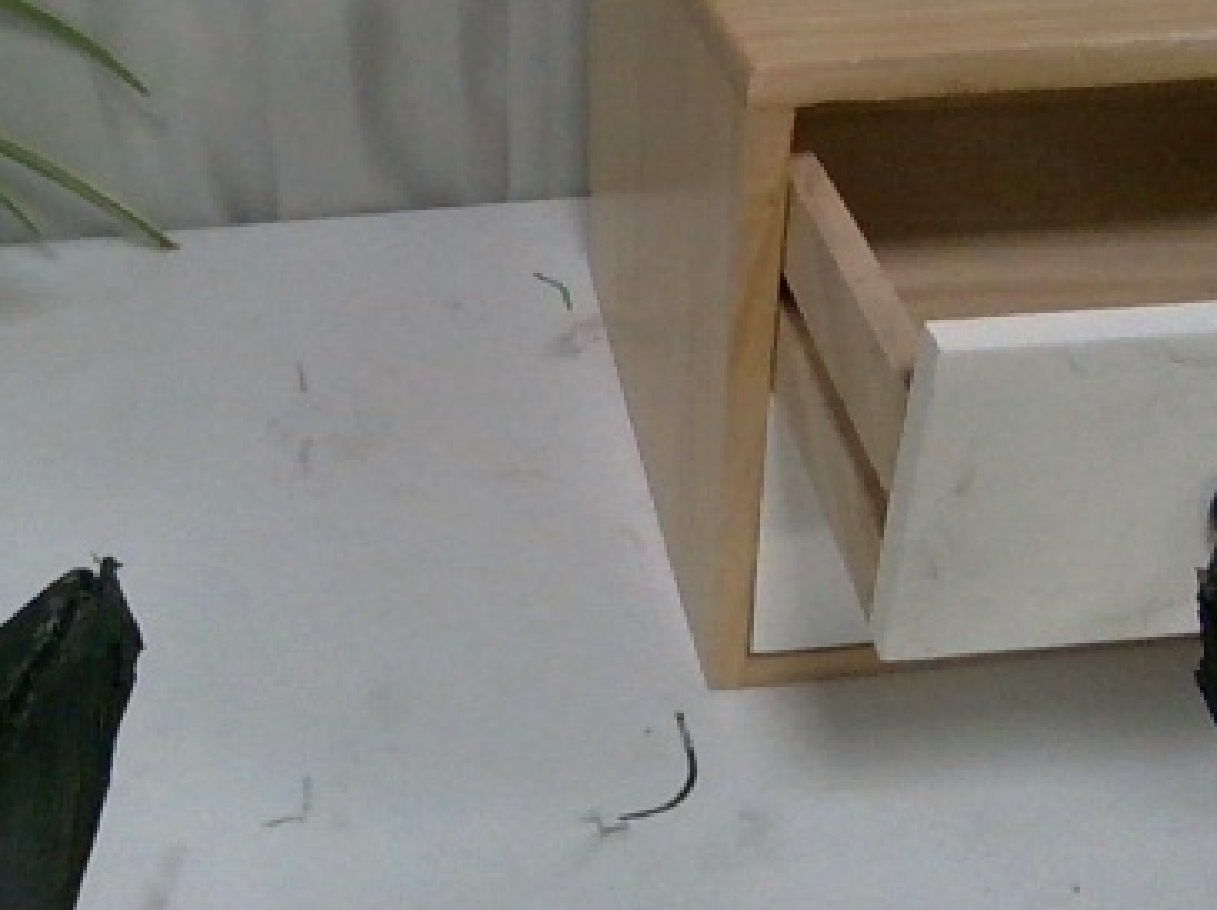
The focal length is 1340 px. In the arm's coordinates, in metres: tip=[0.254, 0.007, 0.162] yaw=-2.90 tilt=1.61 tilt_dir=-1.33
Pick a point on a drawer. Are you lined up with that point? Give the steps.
Drawer: pixel (991, 398)
Going straight down, the gripper lands: below the image
Error right in the image ≈ 0.079 m
Error up in the image ≈ 0.115 m
Image right, in the arm's axes = (cos(yaw), sin(yaw)) = (cos(-2.90), sin(-2.90)) = (-0.971, -0.239)
Image up, in the arm's axes = (-sin(yaw), cos(yaw)) = (0.239, -0.971)
Move = error right × image right + error up × image up = 0.079 × (-0.971, -0.239) + 0.115 × (0.239, -0.971) = (-0.049, -0.131) m
New position = tip + move = (0.254, 0.007) + (-0.049, -0.131) = (0.205, -0.124) m
Distance to move = √((-0.049)² + (-0.131)²) = 0.140 m
Lined up (within 0.02 m)? 0.140 ≥ 0.02, so no
